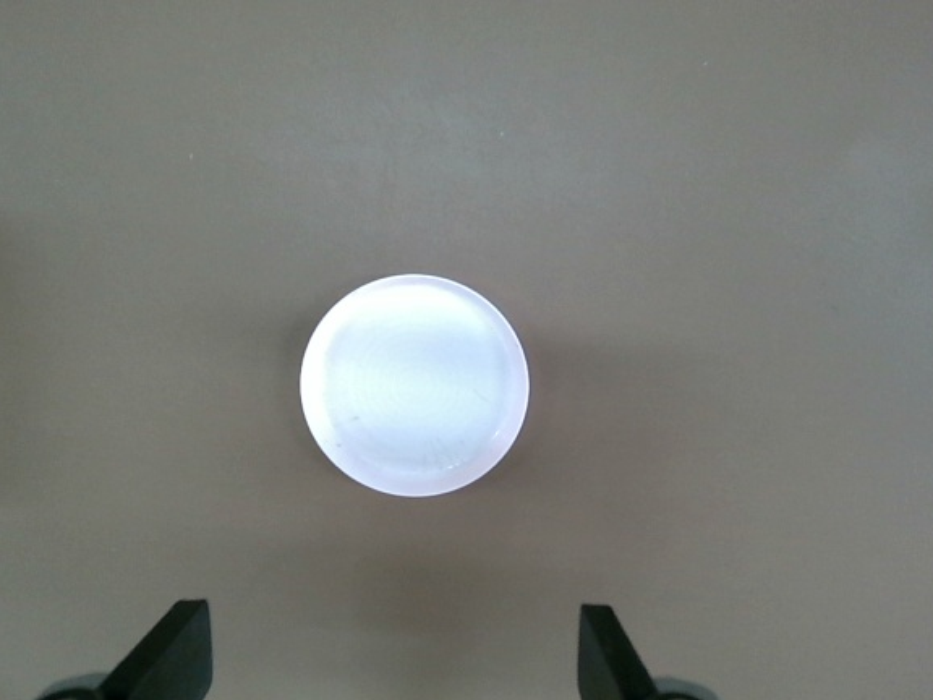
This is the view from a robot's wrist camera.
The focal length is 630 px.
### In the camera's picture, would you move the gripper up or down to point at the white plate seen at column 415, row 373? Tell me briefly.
Up in the wrist-cam view.

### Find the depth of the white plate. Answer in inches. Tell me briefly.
Around 20.4 inches.

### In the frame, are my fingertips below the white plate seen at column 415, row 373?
Yes.

